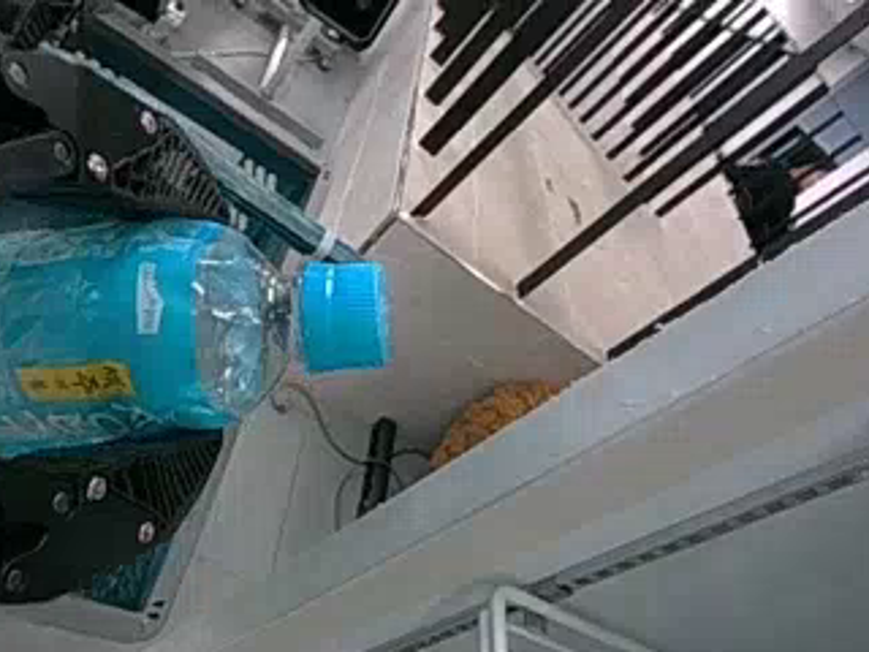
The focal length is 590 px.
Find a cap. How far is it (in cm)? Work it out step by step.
Location: (346, 332)
Edge pixels: (346, 264), (346, 368)
Size in the image = 368 - 264 = 104 px
True size ≈ 3.1 cm
Distance from the camera = focal length · true size / size in the image = 590 · 3.1 / 104 = 17.6 cm
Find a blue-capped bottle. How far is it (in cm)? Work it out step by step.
Location: (118, 332)
Edge pixels: (141, 222), (163, 436)
Size in the image = √((163 - 141)² + (436 - 222)²) = 215 px
True size ≈ 5.7 cm
Distance from the camera = focal length · true size / size in the image = 590 · 5.7 / 215 = 15.6 cm
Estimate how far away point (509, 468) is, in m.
0.292
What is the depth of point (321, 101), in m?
2.075
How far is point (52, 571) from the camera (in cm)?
11.8
